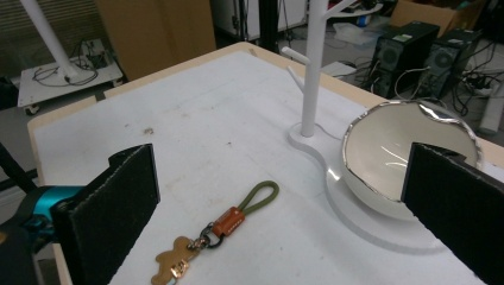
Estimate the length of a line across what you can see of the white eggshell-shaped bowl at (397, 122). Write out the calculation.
Actual span ≈ 12.5 cm
Edges: (354, 194), (453, 115)
Apparent span = sqrt((453 - 354)^2 + (194 - 115)^2) = 127 px
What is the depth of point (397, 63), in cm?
144.5
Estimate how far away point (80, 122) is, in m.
0.504
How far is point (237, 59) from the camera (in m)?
0.673
